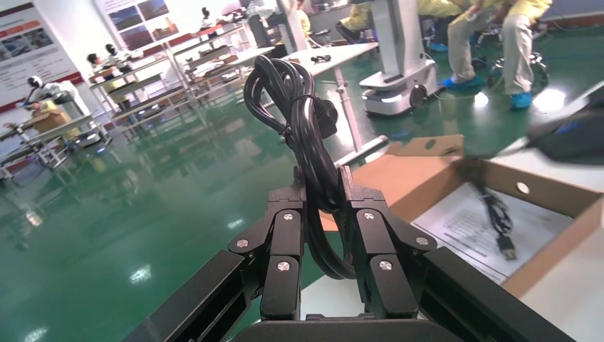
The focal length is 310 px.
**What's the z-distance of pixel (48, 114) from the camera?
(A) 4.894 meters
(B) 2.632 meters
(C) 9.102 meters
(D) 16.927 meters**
(A) 4.894 meters

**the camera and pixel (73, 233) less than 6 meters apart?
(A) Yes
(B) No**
(A) Yes

